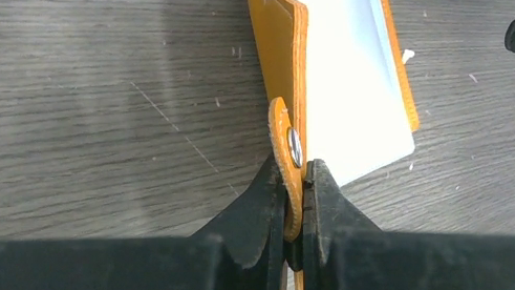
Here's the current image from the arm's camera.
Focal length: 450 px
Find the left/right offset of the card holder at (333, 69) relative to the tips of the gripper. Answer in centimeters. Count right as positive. 1.7
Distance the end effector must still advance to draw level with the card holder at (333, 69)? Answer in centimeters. 6.4
